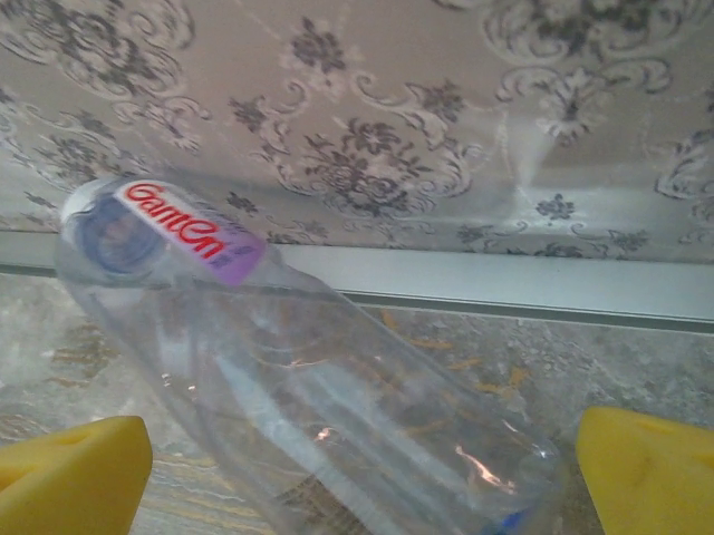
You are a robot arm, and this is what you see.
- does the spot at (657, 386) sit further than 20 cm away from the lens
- No
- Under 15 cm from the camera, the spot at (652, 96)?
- Yes
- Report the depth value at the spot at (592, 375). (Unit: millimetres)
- 127 mm or so.
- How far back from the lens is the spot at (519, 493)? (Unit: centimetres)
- It's about 11.6 cm away.
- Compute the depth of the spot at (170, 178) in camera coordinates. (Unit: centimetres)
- I'd estimate 16.7 cm.
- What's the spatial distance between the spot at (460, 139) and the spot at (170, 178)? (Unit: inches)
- Roughly 4.4 in in a straight line.
